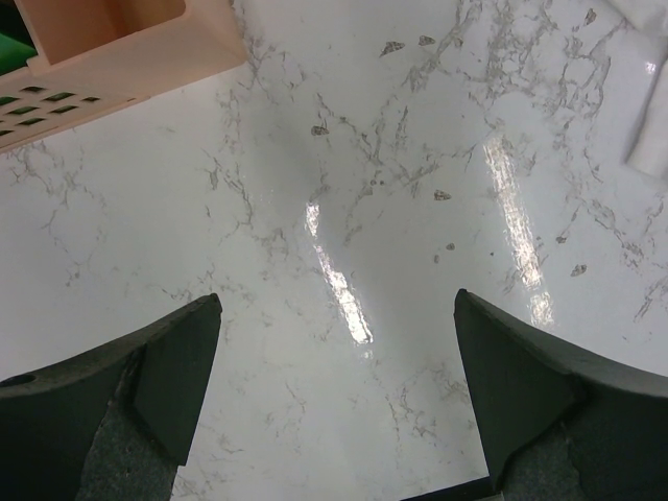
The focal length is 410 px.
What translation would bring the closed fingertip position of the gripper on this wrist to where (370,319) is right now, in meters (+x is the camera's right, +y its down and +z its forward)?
(0.022, 0.027, 0.129)

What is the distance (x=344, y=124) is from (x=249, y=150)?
6.0 centimetres

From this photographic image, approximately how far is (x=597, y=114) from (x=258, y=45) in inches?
8.04

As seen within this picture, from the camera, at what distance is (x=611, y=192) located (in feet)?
0.826

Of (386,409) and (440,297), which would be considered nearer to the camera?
(440,297)

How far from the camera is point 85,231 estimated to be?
267mm

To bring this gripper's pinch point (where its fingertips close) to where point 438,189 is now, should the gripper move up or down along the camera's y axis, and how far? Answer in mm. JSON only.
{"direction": "up", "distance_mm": 58}

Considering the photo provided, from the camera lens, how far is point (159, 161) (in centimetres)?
25.5

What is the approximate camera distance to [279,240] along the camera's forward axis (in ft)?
0.872

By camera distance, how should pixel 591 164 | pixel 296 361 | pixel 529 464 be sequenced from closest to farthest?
1. pixel 529 464
2. pixel 591 164
3. pixel 296 361

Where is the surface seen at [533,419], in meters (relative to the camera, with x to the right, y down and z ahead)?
(0.042, 0.037, 0.089)

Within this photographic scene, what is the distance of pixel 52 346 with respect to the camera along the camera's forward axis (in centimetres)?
28.9

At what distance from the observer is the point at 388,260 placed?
26.7cm

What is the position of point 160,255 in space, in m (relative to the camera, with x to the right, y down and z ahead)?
(-0.119, 0.002, 0.270)

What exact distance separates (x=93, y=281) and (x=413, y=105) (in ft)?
0.785

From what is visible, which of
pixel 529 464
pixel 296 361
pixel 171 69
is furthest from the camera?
pixel 296 361

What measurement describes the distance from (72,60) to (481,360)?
0.616 feet

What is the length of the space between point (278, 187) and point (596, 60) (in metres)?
0.201

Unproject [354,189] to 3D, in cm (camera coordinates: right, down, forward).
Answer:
(0.9, -3.9, 25.6)

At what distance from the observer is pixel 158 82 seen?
221mm

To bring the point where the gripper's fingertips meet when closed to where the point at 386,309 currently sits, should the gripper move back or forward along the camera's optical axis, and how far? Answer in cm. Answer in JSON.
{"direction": "forward", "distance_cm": 12.6}

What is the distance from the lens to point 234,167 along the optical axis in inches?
10.02

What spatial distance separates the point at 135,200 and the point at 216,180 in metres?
0.056

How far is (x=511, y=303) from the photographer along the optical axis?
0.272 meters

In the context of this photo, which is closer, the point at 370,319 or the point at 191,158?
the point at 191,158

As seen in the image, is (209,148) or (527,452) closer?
(527,452)

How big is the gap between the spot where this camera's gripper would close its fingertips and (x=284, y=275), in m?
0.127
